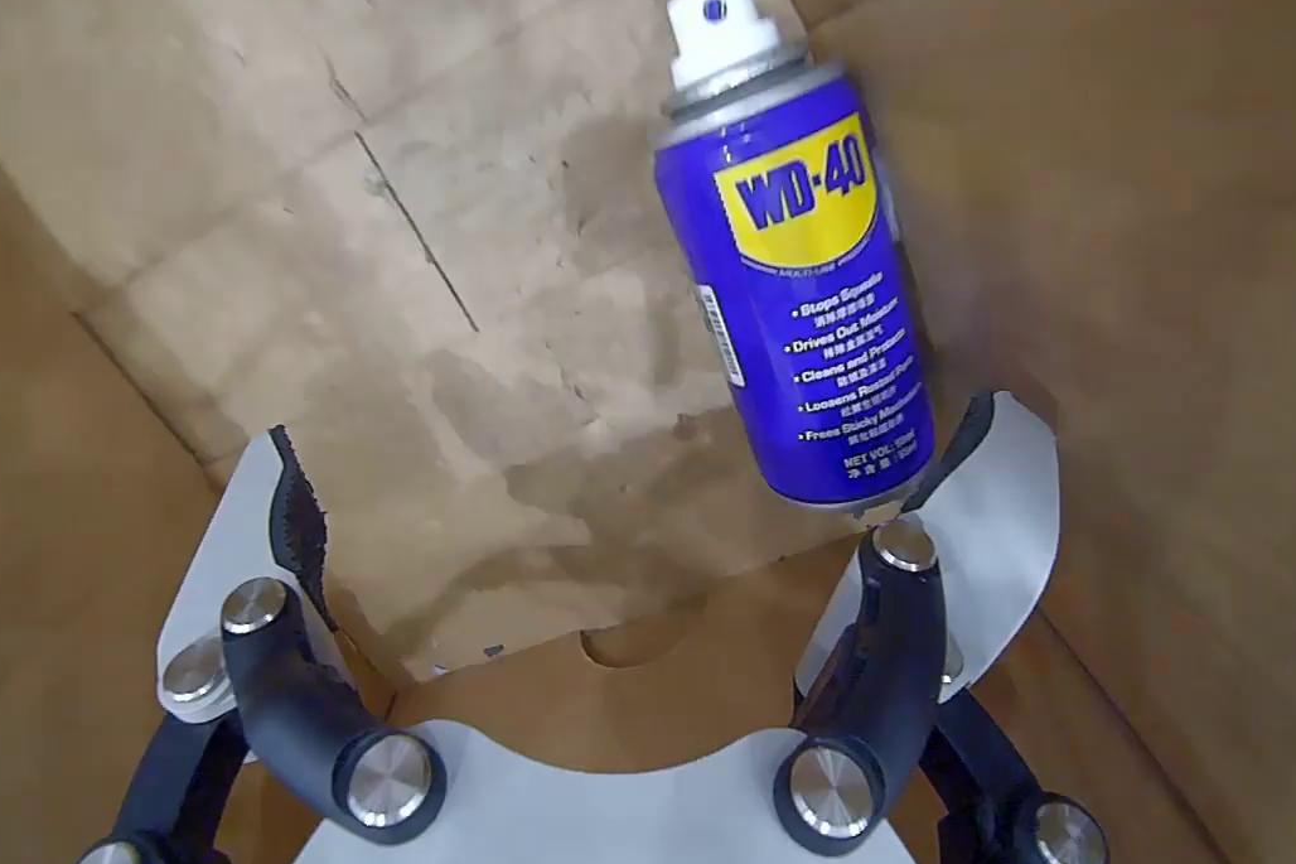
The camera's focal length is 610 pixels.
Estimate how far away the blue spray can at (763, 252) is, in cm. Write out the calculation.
Physical size ≈ 4.4 cm
Opposite edges: (693, 278), (891, 207)
Size in pixels = √((891 - 693)² + (278 - 207)²) = 210 px
Depth = focal length · physical size / size in pixels = 610 · 4.4 / 210 = 12.8 cm
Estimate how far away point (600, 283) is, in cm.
17.0
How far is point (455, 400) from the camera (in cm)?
18.7
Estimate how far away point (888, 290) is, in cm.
12.6
